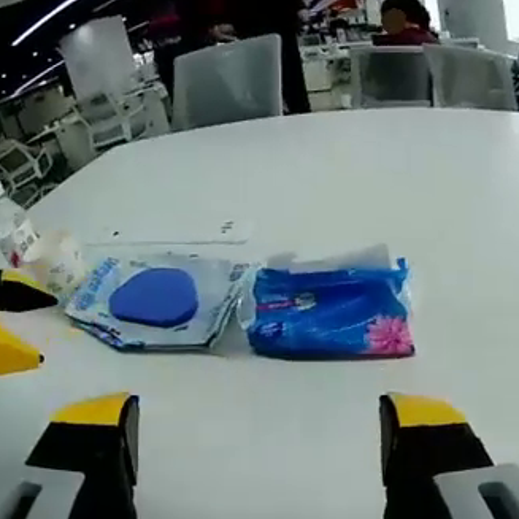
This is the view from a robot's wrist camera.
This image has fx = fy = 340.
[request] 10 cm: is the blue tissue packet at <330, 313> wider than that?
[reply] nope
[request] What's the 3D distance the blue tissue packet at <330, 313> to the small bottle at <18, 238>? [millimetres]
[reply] about 389 mm
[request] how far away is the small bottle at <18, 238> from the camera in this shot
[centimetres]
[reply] about 36.2 cm
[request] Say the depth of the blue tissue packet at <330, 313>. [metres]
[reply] about 0.258 m
